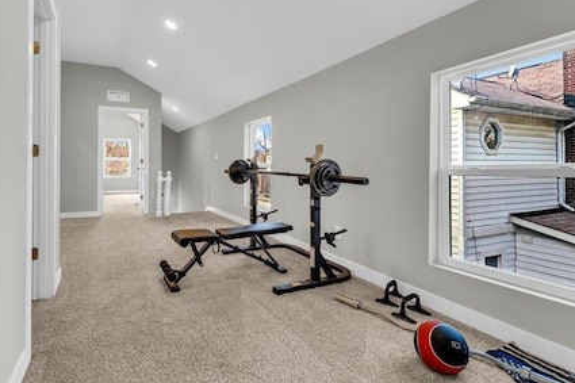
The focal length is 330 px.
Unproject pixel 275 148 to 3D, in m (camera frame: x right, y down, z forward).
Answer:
(-0.22, -0.64, 4.73)

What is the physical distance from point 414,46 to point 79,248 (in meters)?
4.25

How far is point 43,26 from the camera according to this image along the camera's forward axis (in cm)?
210

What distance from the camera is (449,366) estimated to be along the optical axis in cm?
190

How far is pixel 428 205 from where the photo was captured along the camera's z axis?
107 inches

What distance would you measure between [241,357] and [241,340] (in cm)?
18

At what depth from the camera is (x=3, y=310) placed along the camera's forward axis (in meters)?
1.24

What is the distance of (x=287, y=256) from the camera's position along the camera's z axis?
13.2ft

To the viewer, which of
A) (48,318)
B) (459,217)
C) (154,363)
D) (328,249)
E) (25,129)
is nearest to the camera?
(25,129)

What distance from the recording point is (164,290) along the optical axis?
2.76 metres

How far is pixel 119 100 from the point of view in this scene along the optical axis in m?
6.28

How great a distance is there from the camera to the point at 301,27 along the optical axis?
3094mm

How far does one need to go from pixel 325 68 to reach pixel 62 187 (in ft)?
17.6

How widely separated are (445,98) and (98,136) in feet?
19.9

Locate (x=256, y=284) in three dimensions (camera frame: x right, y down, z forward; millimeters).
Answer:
(-314, 821, 3015)

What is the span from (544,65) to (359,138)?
1417mm

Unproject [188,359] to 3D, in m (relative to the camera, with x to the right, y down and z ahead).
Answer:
(-0.56, 0.91, 1.82)

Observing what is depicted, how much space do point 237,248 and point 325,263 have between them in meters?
0.92

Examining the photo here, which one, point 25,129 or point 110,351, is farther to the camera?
point 110,351

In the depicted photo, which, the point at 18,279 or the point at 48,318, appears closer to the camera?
the point at 18,279

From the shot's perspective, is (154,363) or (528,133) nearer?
(154,363)

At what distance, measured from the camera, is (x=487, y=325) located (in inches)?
95.1

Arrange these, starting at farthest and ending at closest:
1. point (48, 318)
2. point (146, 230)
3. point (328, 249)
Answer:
point (146, 230) → point (328, 249) → point (48, 318)
